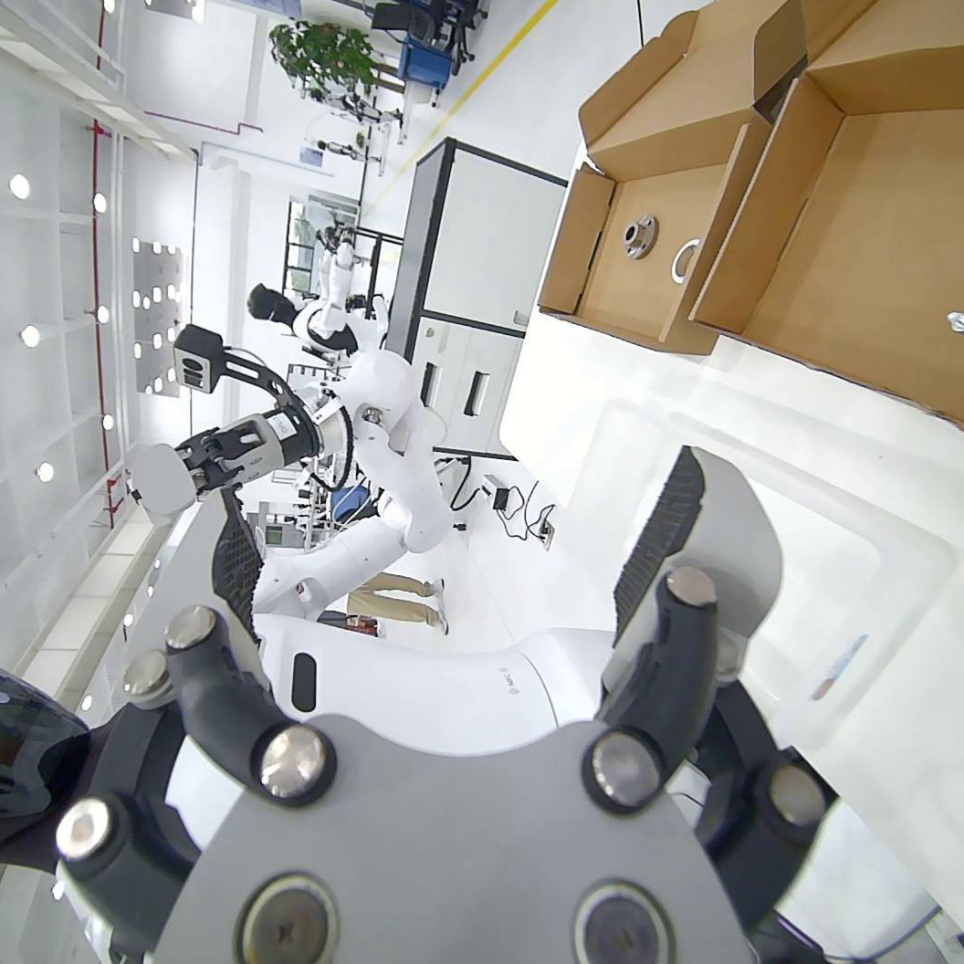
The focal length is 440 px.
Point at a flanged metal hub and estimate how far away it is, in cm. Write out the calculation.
Pixel: (639, 235)
Opposite edges: (629, 256), (649, 216)
Apparent size = sqrt((649 - 629)**2 + (256 - 216)**2) = 45 px
True size ~ 5.6 cm
Distance from the camera = focal length * true size / apparent size = 440 * 5.6 / 45 = 54.8 cm
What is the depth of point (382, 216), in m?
4.592
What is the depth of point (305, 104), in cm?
459.7
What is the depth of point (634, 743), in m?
0.056
